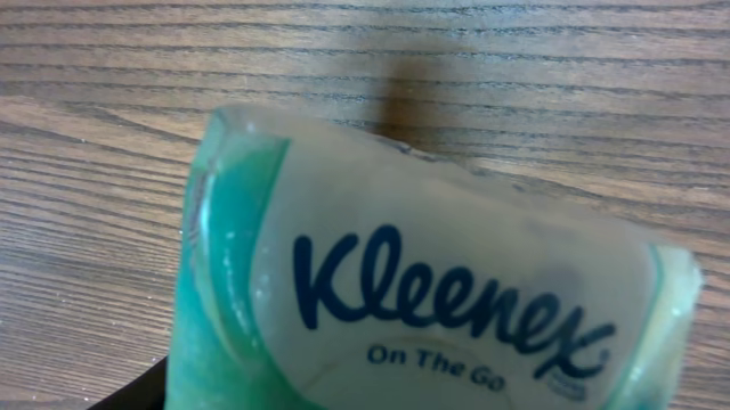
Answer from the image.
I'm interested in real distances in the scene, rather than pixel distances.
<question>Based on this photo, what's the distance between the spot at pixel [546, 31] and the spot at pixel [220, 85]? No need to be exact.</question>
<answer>About 116 millimetres</answer>
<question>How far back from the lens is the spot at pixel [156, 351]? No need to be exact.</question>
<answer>About 187 millimetres</answer>
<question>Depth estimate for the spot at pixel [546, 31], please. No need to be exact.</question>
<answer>About 121 millimetres</answer>
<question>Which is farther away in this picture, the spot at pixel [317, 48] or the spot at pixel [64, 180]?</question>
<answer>The spot at pixel [64, 180]</answer>
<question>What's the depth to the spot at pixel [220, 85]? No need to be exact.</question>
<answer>About 139 millimetres</answer>
